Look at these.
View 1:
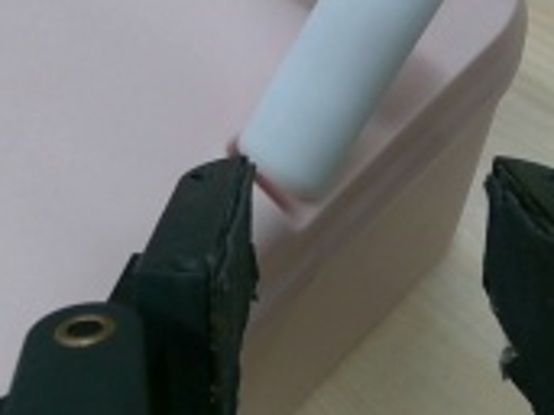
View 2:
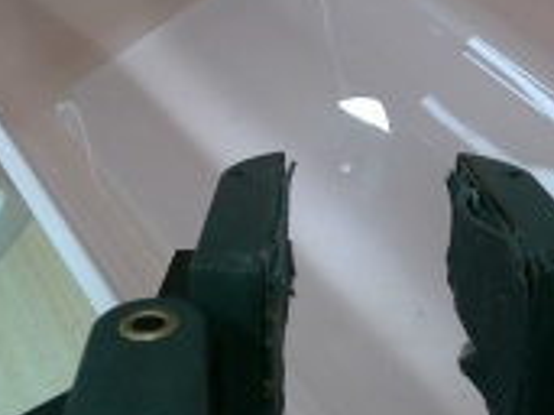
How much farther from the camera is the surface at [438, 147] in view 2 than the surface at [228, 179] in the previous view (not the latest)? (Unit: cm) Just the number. 14.8
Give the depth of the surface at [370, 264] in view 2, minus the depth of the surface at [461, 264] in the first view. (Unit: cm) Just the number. -5.1
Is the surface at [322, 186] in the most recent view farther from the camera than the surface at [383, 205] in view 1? yes
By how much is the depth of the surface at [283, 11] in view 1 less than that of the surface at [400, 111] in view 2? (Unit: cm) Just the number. 9.8
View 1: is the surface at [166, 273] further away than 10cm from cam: no
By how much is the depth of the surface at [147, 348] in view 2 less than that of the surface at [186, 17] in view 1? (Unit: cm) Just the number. 8.7
